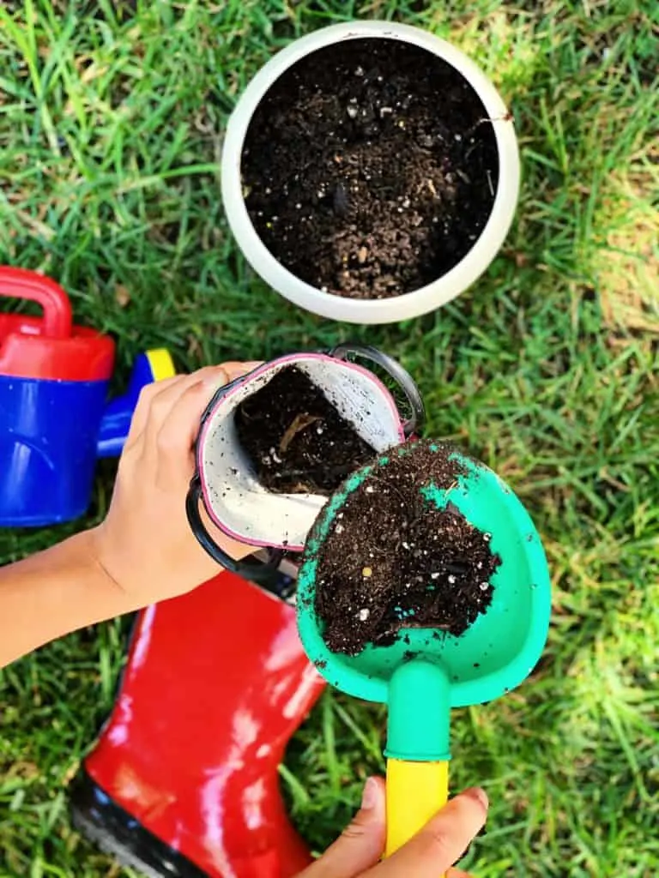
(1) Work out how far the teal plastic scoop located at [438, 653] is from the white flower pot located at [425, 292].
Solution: 24.9 centimeters
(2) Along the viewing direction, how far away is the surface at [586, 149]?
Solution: 96.0 centimeters
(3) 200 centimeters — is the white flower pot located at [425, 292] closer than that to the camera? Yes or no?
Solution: yes
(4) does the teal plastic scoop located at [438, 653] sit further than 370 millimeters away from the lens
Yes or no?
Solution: yes
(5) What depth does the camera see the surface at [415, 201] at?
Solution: 90.3 centimeters
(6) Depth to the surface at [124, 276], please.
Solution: 97.6 centimeters
